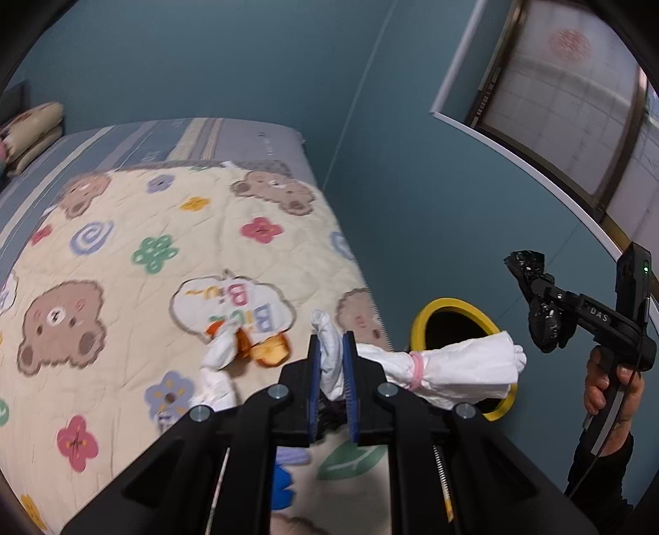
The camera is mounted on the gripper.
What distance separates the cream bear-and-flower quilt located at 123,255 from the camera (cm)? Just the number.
36.5
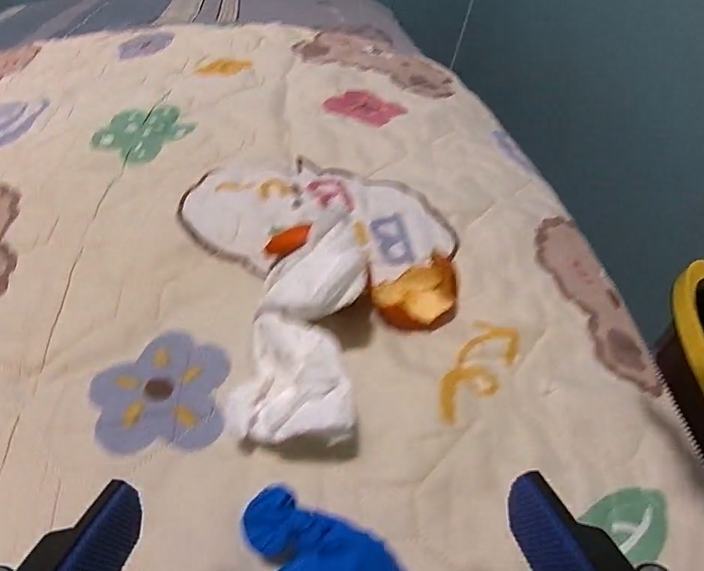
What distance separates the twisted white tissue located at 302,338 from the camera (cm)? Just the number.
21.9
